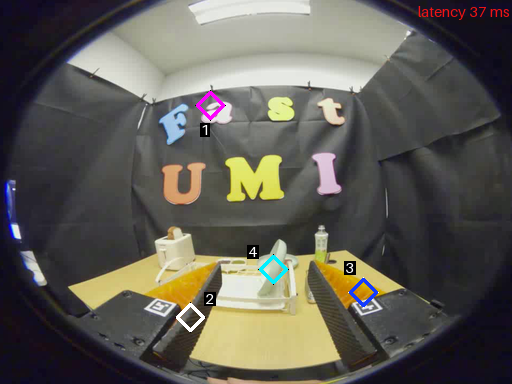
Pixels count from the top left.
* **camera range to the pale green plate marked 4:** 39.9 centimeters
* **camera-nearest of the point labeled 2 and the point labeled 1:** the point labeled 2
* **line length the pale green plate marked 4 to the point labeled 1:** 122.5 centimeters
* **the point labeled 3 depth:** 7.3 centimeters
